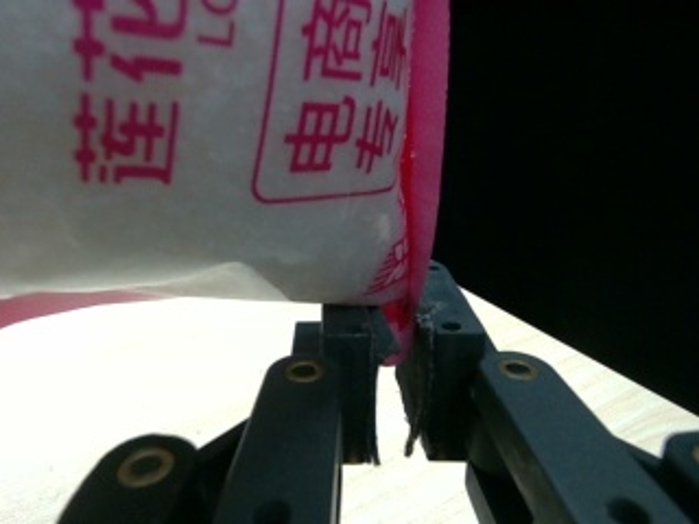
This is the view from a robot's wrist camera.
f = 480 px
(1) What's the distance between point 110,396 and point 333,252 in cm?
Solution: Around 19.2 cm, point to point.
(2) Using depth, how far is point 245,191 from point 206,426 in cm?
Solution: Looks like 17.9 cm.
(3) Find the difference in distance from the camera, point 206,426 versus point 204,215. (in cm)
Solution: Point 206,426 is farther by 14.9 cm.
